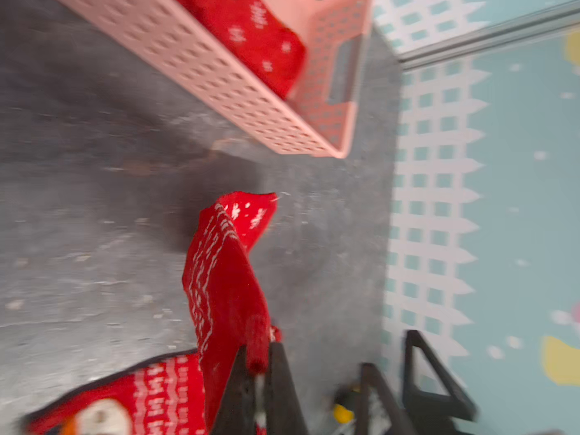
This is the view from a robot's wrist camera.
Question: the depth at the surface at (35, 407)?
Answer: The distance between the lens and the surface at (35, 407) is 6.5 inches.

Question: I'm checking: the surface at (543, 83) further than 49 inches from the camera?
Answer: no

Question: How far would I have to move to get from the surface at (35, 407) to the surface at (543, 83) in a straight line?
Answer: Between the surface at (35, 407) and the surface at (543, 83), the distance is 33.0 inches.

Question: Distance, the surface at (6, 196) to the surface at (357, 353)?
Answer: A straight line from the surface at (6, 196) to the surface at (357, 353) would be 22.7 inches long.

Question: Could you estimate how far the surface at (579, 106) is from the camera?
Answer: Relative to the camera, the surface at (579, 106) sits at a depth of 21.4 inches.

